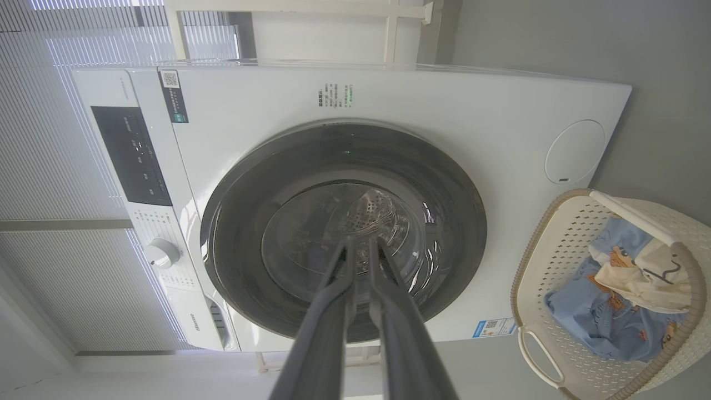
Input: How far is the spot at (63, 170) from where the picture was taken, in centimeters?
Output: About 126.1 centimeters.
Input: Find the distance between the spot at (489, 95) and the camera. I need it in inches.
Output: About 15.1 inches.
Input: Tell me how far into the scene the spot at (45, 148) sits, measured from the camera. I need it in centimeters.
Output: About 119.8 centimeters.
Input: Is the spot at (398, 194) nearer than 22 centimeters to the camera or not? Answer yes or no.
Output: No.
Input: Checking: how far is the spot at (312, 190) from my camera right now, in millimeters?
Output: About 432 millimeters.
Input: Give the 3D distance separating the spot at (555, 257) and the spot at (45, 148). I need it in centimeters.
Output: About 196.1 centimeters.
